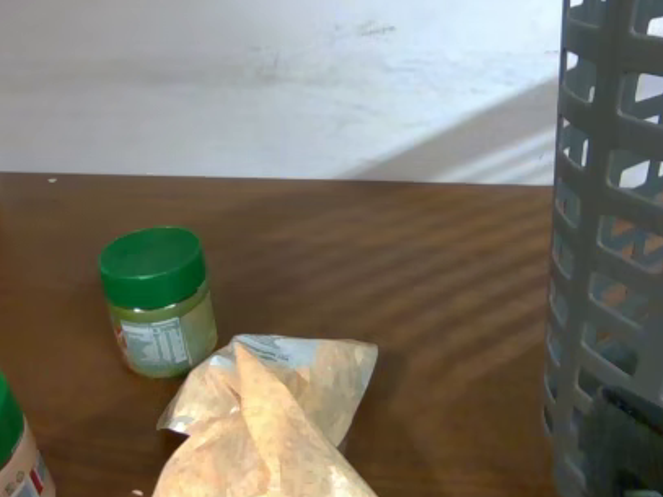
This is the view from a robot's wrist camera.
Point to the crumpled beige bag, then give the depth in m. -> (x=271, y=447), 0.237 meters
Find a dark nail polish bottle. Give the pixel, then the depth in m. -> There isn't a dark nail polish bottle in this view.
